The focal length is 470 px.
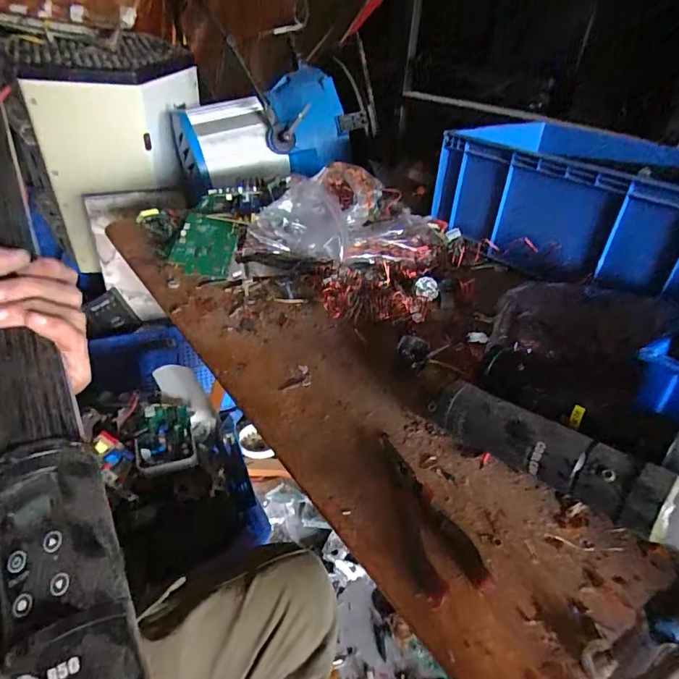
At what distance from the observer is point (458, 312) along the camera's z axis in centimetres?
66.3

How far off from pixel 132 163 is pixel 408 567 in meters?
1.368

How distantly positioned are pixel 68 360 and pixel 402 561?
27.7cm

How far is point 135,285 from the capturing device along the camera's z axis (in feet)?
4.341

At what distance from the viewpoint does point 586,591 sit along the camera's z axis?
1.144ft

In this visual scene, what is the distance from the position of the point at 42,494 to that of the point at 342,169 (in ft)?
2.559

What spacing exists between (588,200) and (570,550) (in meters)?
0.512

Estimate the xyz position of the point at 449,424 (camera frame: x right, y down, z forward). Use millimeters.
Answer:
(104, 81, 443)

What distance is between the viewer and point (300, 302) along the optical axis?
0.671 metres

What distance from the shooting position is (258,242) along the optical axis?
72.8cm

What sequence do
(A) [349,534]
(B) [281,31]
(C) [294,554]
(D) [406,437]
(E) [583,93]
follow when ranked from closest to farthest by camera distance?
(A) [349,534] < (D) [406,437] < (C) [294,554] < (E) [583,93] < (B) [281,31]

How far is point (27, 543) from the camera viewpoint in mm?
216

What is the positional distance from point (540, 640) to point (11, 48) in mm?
1750

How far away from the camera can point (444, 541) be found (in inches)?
14.43

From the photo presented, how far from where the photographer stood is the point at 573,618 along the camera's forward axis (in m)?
0.333

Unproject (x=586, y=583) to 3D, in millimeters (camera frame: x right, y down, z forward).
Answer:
(187, 185, 354)

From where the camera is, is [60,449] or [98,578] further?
[60,449]

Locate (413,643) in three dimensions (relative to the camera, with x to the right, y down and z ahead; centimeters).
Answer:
(15.5, 63.6, 97.6)

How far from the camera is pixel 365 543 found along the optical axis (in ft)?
1.228

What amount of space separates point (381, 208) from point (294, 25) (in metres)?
0.922

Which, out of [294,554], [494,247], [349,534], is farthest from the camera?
[494,247]

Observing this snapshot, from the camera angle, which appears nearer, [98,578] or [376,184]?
[98,578]

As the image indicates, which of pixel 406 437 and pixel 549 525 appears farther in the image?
pixel 406 437
